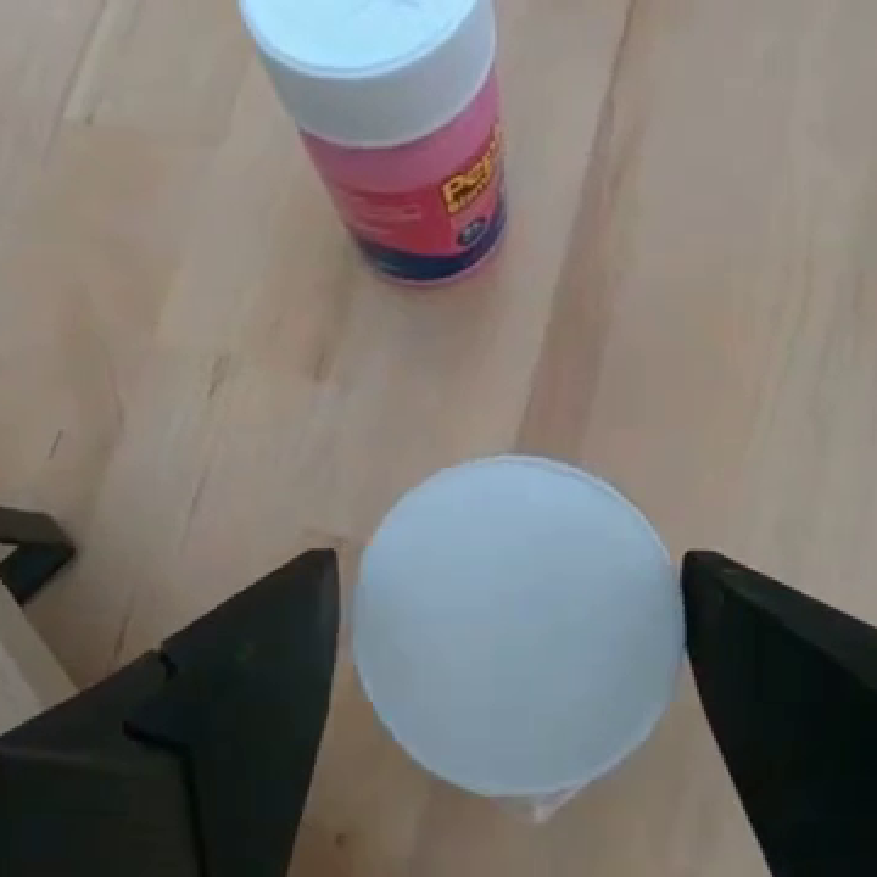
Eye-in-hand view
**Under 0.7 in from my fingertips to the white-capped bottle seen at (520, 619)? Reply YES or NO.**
YES

